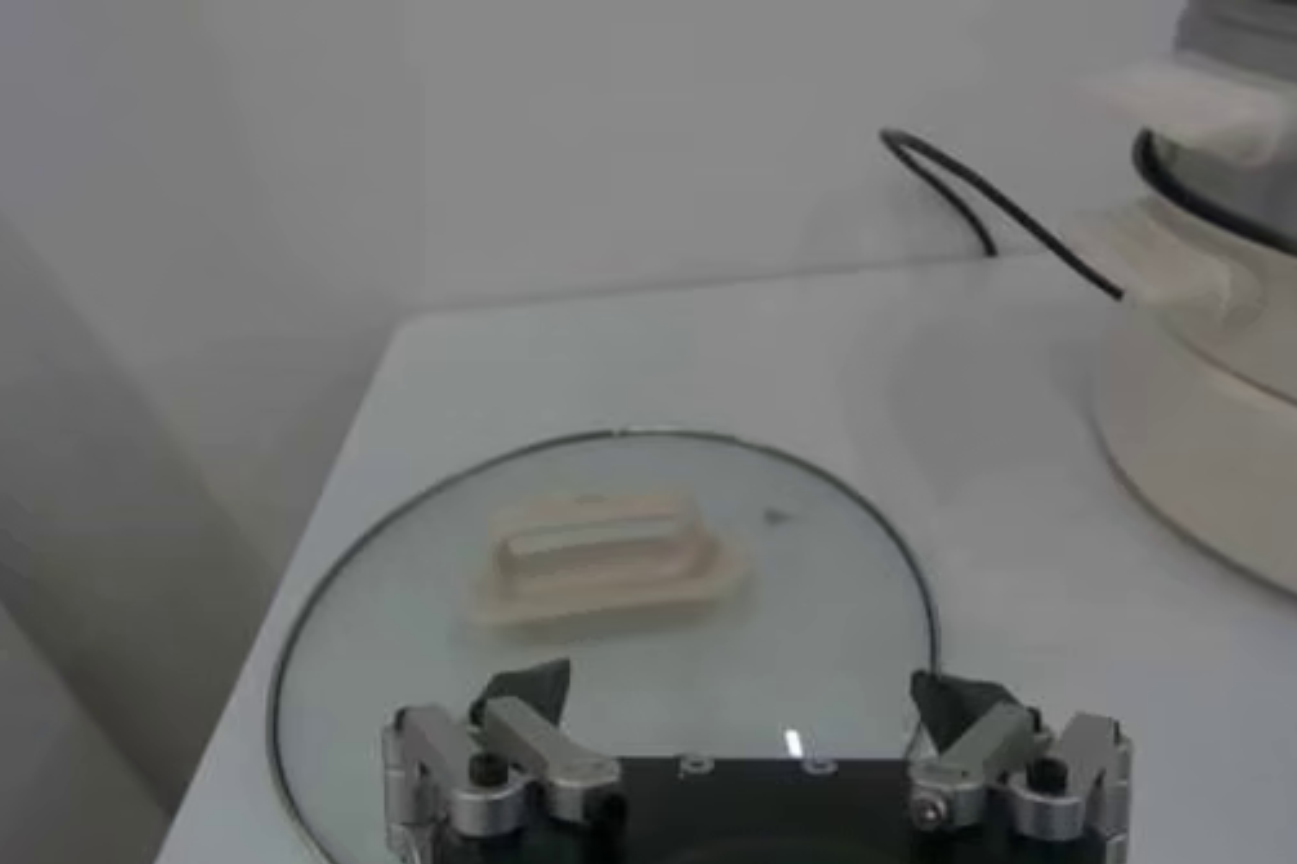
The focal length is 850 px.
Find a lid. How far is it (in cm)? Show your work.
Pixel: (754, 671)
Endpoints: (271, 743), (900, 541)
Size in the image = √((900 − 271)² + (743 − 541)²) = 661 px
Real size ≈ 28.1 cm
Distance from the camera = focal length × real size ÷ size in the image = 850 × 28.1 ÷ 661 = 36.1 cm
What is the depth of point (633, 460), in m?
0.459
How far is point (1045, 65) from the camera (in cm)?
57.3
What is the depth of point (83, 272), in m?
0.571
